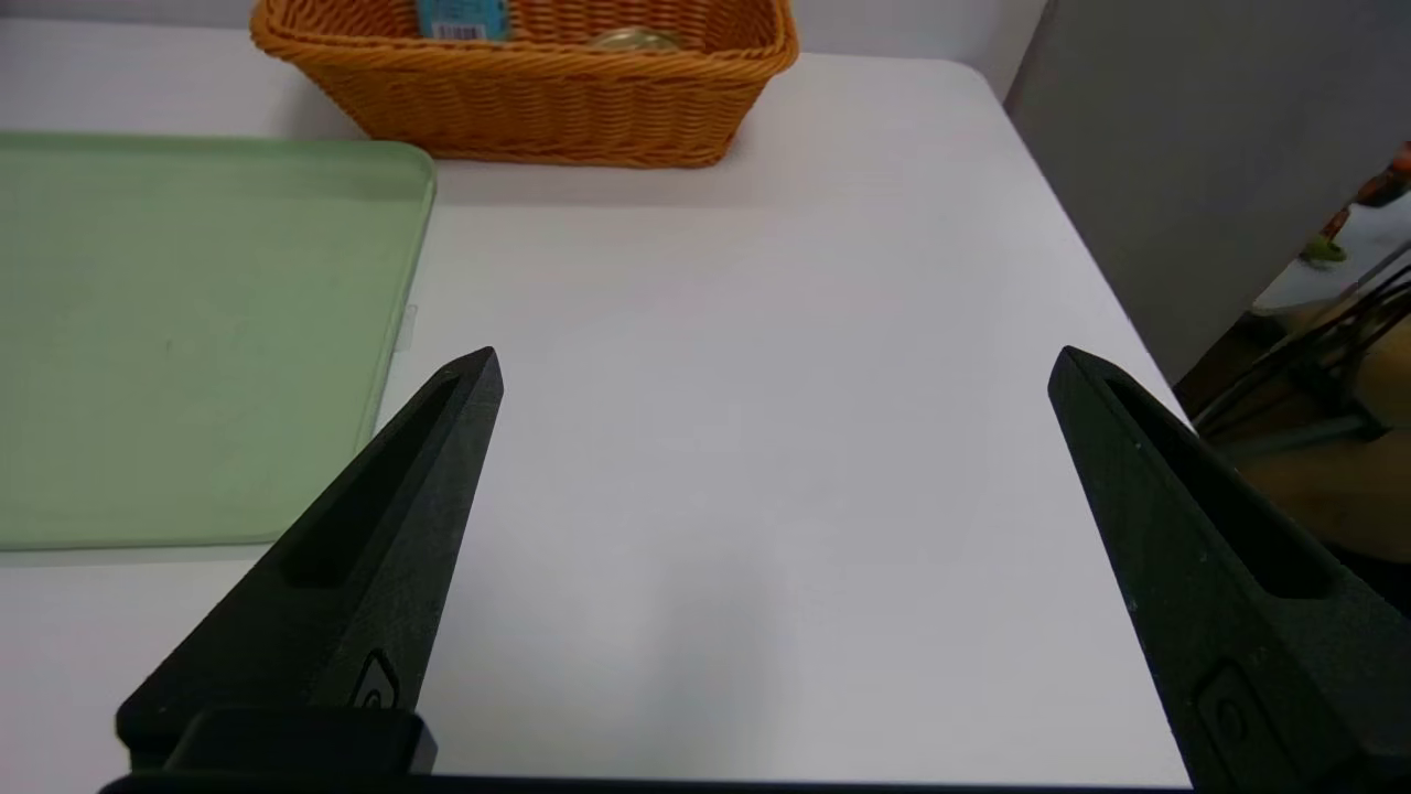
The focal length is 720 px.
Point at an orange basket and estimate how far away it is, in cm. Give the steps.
Pixel: (541, 97)
Opposite edges: (316, 83), (765, 83)
Size in pixels = 765 - 316 = 449 px
Real size ≈ 24.4 cm
Distance from the camera = focal length × real size / size in pixels = 720 × 24.4 / 449 = 39.1 cm
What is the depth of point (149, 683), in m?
0.061
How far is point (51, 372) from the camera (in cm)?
31.7
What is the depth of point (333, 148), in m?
0.421
